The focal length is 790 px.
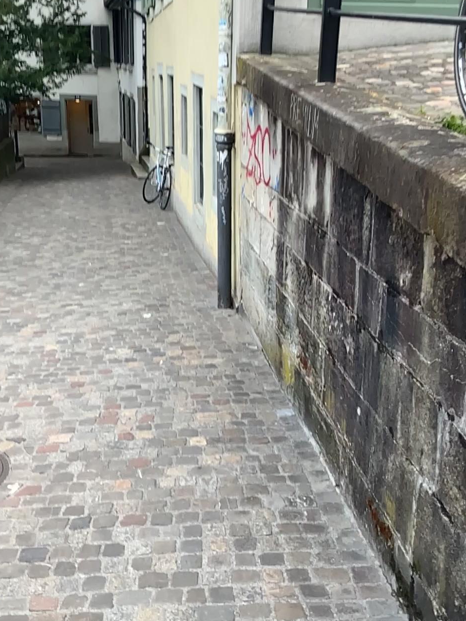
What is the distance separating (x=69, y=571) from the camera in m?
2.72

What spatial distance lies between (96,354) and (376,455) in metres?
2.59

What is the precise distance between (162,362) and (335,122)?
7.44 feet

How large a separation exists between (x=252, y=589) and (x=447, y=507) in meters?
0.79

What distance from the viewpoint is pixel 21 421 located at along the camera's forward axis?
402 cm

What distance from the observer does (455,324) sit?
2043 mm

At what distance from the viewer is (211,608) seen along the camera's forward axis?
252 cm

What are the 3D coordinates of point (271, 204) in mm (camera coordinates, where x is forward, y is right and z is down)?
(4532, 221, -604)

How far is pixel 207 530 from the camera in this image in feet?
9.82

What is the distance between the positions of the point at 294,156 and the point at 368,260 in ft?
4.42

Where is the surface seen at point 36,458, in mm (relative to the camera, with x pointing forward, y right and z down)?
(3609, -896, 676)

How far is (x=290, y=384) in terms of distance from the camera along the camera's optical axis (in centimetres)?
430

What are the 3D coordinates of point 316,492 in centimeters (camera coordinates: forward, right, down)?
(328, 34, 75)

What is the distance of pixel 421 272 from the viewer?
226cm

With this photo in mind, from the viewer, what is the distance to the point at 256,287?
498 cm

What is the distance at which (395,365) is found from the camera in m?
2.55
